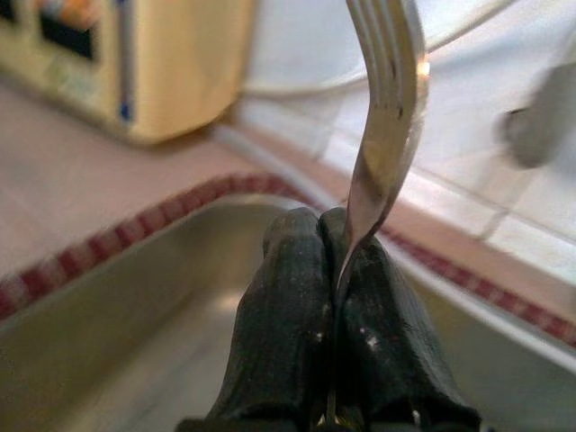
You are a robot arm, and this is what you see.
How far into the scene is point <445, 276>, counting from the camera?
Approx. 0.298 m.
Has point <563, 106> got more than 0.1 m of space between it and the camera? Write 1 for yes and 0 for no.
1
Kindly provide the distance between point <51, 296> and point <445, 276>.
Approx. 0.282 m.
What depth would a depth sensor at the camera report for point <41, 181>?
Approx. 0.260 m.
Give the depth of point <51, 296> relative to the camera.
Approx. 0.207 m.
Can you tell if point <550, 110> is more than 0.1 m away from the camera? Write 1 for yes and 0 for no.
1
Need depth of point <558, 308> from the camera.
Approx. 0.298 m.
What depth would a depth sensor at the camera report for point <41, 168>?
Approx. 0.270 m.
